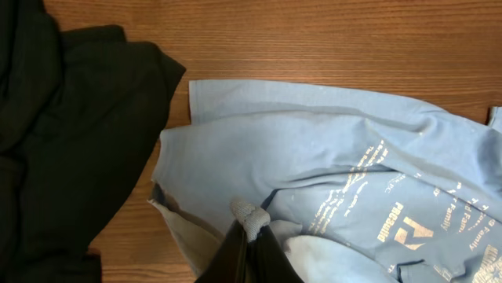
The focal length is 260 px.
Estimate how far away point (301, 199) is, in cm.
32.5
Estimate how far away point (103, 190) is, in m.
0.297
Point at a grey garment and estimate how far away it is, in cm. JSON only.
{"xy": [379, 164], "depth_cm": 33.6}
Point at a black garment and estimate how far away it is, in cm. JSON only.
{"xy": [88, 82], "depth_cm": 29.3}
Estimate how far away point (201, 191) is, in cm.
31.4
